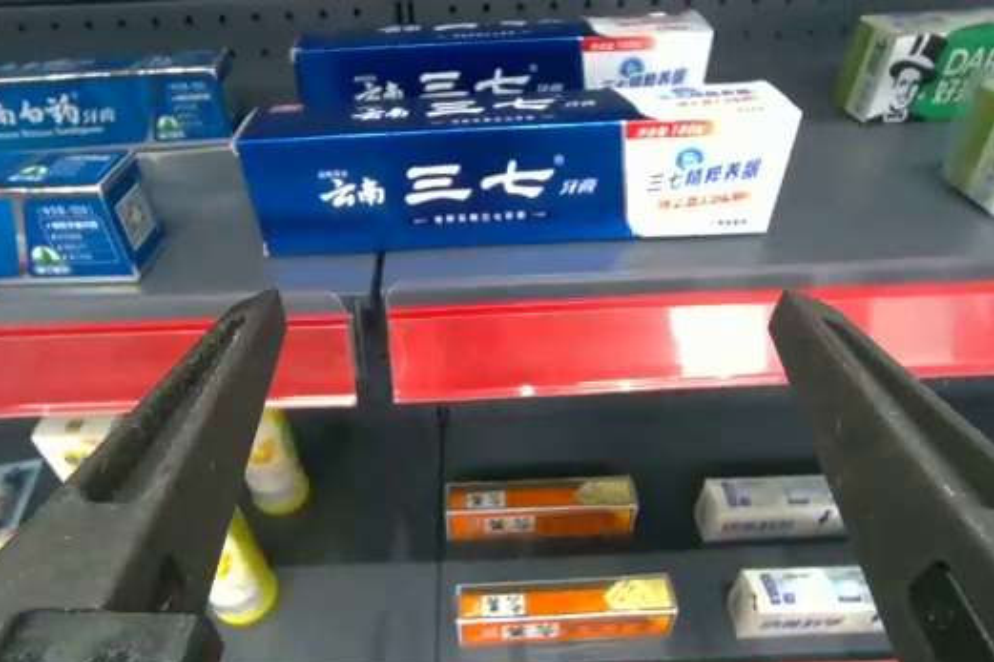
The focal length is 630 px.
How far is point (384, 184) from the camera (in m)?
0.263
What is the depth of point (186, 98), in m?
0.357
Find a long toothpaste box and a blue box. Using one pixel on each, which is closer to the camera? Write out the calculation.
Long toothpaste box: pixel (546, 56), depth ≈ 34.2 cm
Blue box: pixel (39, 218), depth ≈ 25.2 cm
Comparison: 25.2 < 34.2
Answer: blue box
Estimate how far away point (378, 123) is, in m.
0.257
